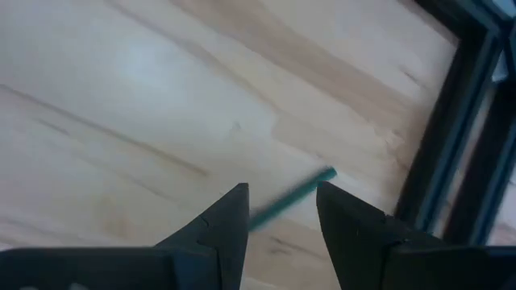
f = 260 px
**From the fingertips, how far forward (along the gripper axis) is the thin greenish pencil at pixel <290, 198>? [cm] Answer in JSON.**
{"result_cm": 5}

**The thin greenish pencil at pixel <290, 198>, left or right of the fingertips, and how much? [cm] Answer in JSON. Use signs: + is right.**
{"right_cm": 1}

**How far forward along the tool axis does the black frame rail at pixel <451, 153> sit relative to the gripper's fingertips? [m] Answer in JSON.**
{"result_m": 0.08}

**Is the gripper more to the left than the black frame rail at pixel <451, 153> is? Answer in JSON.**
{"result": true}

